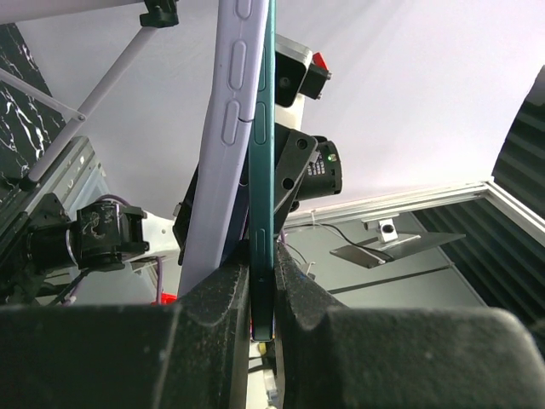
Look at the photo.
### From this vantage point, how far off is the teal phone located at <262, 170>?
10.4 centimetres

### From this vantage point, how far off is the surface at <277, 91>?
25.3 centimetres

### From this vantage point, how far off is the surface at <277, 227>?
24.2 centimetres

